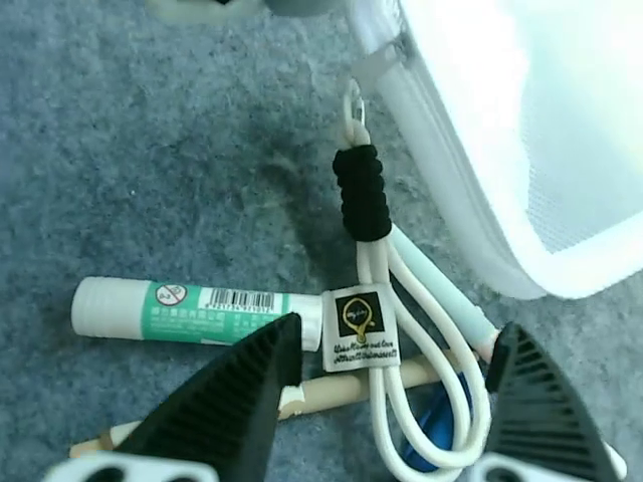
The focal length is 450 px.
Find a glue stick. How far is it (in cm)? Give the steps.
Location: (111, 306)
Edge pixels: (73, 305), (321, 321)
Span in pixels = √((321 - 73)² + (321 - 305)²) = 249 px
Real span ≈ 8.0 cm
Distance = focal length × real span / span in pixels = 450 × 8.0 / 249 = 14.5 cm
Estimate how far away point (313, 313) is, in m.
0.155
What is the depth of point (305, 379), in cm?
16.6
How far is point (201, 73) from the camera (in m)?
0.187
